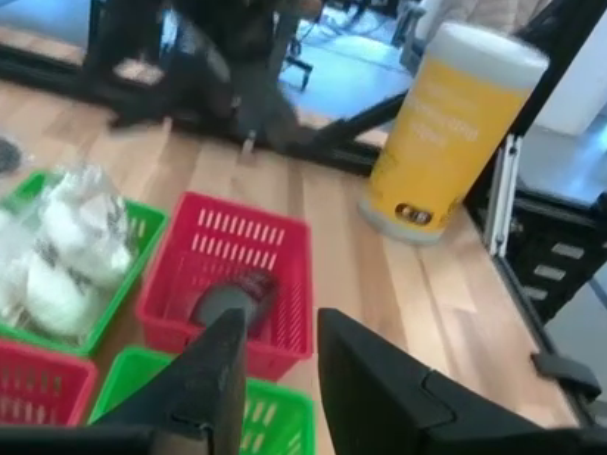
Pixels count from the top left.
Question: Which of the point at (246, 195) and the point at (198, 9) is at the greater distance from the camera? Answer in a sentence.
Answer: I'd go with the point at (246, 195).

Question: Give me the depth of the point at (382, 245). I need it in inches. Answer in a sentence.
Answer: It's about 21.2 inches away.

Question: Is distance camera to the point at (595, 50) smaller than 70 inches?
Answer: nope

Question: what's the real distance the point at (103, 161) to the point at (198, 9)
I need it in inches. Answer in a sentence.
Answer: It's about 11.1 inches.

